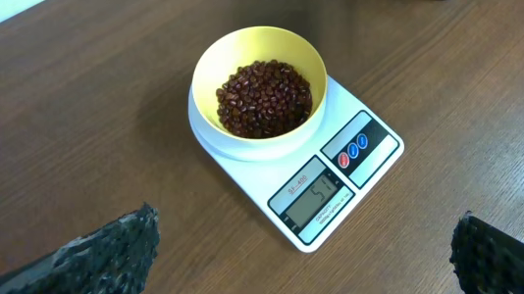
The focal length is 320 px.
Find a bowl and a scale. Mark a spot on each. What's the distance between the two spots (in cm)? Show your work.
Bowl: at (256, 43), depth: about 32.1 cm
Scale: at (306, 187), depth: about 30.8 cm
Difference in the image plane: about 15.1 cm
Depth difference = 32.1 - 30.8 = 1.3 cm
Distance = sqrt(difference in the image plane^2 + depth difference^2) = sqrt(15.1^2 + 1.3^2) = 15.2 cm
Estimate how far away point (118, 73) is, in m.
0.38
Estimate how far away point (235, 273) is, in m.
0.29
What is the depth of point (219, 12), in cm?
43.0
